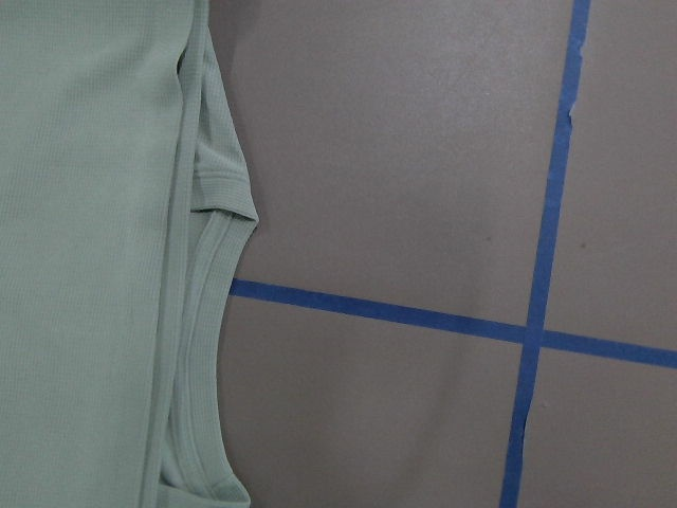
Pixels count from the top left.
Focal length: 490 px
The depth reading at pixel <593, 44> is 0.293 m.
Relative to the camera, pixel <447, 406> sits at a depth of 0.277 m.
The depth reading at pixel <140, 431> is 0.270 m.
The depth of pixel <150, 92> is 0.290 m.
